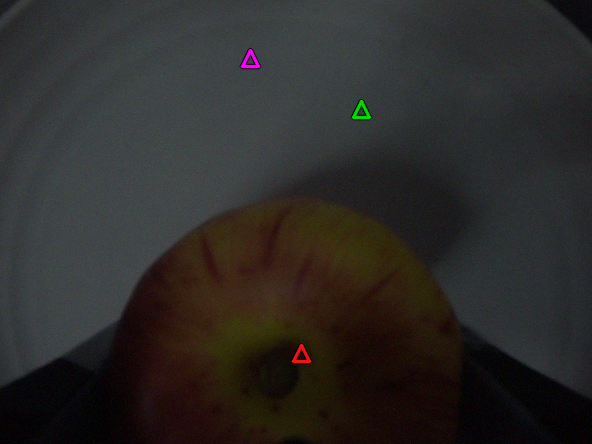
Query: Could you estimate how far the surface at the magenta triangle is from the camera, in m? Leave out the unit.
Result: 0.137
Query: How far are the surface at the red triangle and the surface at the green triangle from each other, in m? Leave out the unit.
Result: 0.078
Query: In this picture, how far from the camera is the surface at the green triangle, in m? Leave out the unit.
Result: 0.138
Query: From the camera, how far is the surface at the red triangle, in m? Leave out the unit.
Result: 0.083
